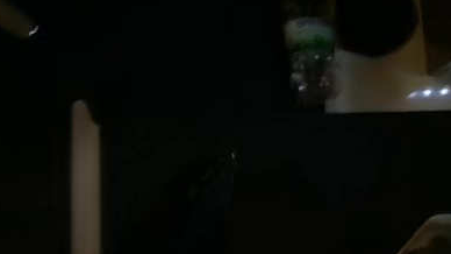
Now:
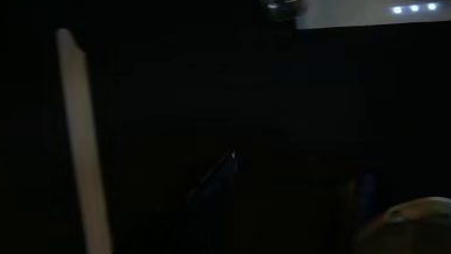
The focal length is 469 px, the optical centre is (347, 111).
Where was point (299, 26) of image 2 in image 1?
[329, 109]
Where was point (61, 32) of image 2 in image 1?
[77, 104]
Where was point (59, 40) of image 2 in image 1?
[74, 111]
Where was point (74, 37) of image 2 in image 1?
[90, 110]
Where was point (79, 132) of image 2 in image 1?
[82, 213]
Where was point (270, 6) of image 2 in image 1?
[300, 88]
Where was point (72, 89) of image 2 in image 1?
[80, 166]
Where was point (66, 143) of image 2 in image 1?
[66, 226]
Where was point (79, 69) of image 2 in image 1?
[91, 145]
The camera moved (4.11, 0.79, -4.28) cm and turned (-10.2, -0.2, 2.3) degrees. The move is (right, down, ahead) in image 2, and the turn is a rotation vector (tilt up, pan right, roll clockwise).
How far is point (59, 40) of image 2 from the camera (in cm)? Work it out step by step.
Match in image 1: (74, 111)
Lens distortion: small
Corrected for the turn = (74, 111) rotated by (10.2, 0.2, -2.3) degrees = (71, 38)
Shift in x = 71 - 59 = 12 px
Pixels from centre = 71 - 347 = -276 px
Depth = (focal length * move right - pixels from centre * move ahead) / shift = (469 * 4.11 - (-276) * (-4.28)) / 12 = (1927.59 - 1181.28) / 12 = 746.31 / 12 = 62.2 cm
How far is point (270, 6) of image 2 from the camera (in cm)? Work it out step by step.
Match in image 1: (300, 88)
Lens distortion: small
Corrected for the turn = (300, 88) rotated by (10.2, 0.2, -2.3) degrees = (298, 5)
Shift in x = 298 - 270 = 28 px
Pixels from centre = 298 - 347 = -49 px
Depth = (focal length * move right - pixels from centre * move ahead) / shift = (469 * 4.11 - (-49) * (-4.28)) / 28 = (1927.59 - 209.72) / 28 = 1717.87 / 28 = 61.4 cm
